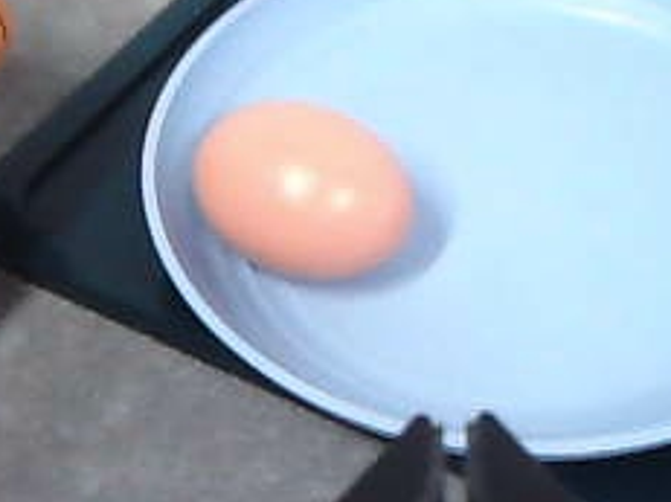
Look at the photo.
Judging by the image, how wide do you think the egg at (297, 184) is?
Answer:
57 millimeters.
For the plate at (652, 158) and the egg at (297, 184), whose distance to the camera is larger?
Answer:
The plate.
